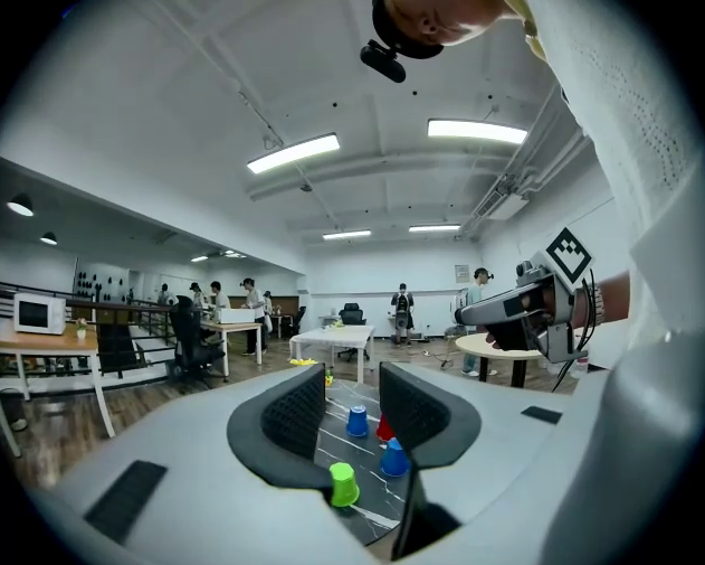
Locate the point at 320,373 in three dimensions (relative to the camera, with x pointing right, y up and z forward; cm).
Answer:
(-1.8, -5.2, 8.8)

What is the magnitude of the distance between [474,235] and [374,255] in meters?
3.401

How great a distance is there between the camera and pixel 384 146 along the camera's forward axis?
2.408m

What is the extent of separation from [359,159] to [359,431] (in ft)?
11.537

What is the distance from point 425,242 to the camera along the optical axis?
5.143 m

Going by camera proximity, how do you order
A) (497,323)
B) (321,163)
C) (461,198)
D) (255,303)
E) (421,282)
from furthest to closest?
(421,282) > (461,198) > (255,303) > (321,163) > (497,323)

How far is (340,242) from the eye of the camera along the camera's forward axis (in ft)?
18.398

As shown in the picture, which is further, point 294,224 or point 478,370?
point 294,224

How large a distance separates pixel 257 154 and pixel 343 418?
3.708m

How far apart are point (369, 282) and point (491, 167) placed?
4.295 meters

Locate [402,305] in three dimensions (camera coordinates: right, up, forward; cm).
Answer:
(127.2, -59.5, 415.3)

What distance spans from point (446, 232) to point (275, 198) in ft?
16.154

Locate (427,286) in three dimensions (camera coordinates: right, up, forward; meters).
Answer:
(2.322, -0.139, 4.987)

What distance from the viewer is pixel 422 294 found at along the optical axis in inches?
198.55

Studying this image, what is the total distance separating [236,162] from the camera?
93.77 inches

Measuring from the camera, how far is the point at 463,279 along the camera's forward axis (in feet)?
15.673

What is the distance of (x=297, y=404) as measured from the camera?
6.8 cm

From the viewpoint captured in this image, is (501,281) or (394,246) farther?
(394,246)

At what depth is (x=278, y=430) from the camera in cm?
5.4

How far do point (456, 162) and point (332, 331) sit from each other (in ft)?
11.979

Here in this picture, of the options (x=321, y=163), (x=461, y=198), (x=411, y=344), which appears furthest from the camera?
(x=411, y=344)

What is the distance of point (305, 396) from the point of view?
0.074 m

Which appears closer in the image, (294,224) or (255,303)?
(255,303)
